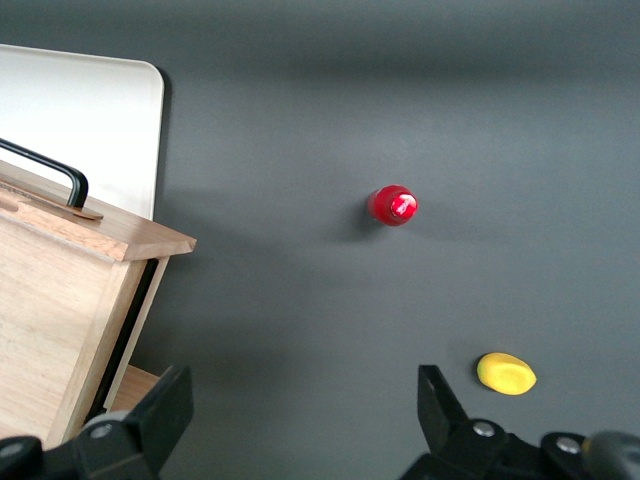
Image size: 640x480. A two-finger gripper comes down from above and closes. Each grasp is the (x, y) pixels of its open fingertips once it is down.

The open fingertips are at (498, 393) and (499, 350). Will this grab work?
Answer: Yes

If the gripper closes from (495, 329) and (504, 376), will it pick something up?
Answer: No

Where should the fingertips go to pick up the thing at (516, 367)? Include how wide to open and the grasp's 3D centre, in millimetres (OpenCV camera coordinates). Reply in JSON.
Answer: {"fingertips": [[502, 395], [506, 347]], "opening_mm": 80, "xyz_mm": [287, 210, 611]}

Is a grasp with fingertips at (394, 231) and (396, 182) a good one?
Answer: Yes

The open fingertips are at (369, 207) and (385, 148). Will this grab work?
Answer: No

